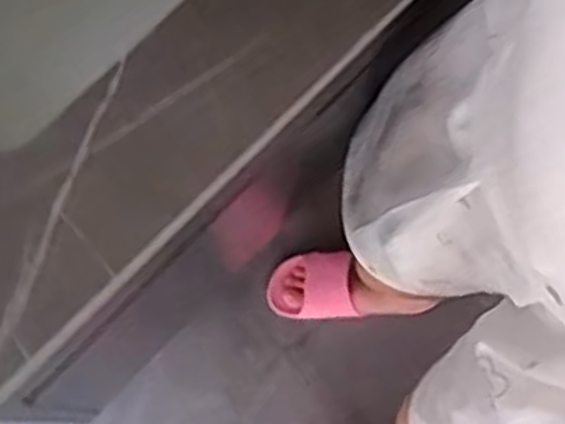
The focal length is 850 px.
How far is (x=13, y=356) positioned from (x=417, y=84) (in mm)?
317

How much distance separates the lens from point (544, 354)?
509 mm

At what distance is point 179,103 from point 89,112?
0.168 feet

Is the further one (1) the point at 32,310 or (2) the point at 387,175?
(2) the point at 387,175

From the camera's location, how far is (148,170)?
0.476 m

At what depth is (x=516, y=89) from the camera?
1.061 feet

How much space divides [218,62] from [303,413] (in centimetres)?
83.4

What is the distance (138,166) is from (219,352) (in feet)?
2.628

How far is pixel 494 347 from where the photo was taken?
0.568 meters

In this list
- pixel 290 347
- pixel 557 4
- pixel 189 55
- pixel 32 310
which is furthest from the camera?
pixel 290 347

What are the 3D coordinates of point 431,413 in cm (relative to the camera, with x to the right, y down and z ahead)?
(11.9, 16.2, 69.3)

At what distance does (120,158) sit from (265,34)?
0.366ft

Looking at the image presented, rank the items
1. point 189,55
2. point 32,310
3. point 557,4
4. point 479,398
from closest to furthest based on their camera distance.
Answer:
point 557,4
point 32,310
point 189,55
point 479,398

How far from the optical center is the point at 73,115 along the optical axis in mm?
480

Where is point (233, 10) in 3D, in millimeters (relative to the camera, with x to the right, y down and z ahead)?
(-29, -117, 499)

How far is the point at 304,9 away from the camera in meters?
0.507

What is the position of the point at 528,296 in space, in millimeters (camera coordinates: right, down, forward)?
(136, 47, 485)

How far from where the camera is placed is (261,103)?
0.492m

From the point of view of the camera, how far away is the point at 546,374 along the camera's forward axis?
19.79 inches

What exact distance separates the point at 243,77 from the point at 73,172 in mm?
112

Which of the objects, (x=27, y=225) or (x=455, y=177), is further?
(x=455, y=177)

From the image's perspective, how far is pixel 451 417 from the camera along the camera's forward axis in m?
0.650

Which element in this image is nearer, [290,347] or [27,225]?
[27,225]
